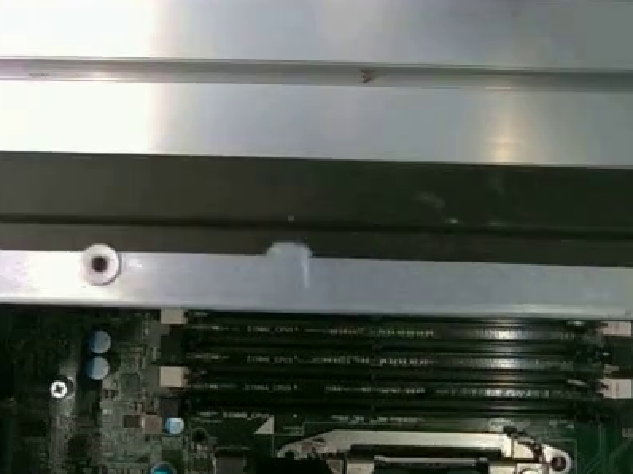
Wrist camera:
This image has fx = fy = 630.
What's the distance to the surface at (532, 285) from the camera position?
Roughly 80 mm.
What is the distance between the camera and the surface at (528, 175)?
Roughly 80 mm.
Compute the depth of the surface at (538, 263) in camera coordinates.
Roughly 80 mm.
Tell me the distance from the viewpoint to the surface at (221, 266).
Roughly 76 mm.
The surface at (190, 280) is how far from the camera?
Roughly 75 mm.
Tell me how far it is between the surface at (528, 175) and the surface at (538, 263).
Roughly 11 mm.
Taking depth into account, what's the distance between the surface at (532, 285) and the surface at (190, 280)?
Roughly 42 mm.
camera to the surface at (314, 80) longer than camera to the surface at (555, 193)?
Yes.
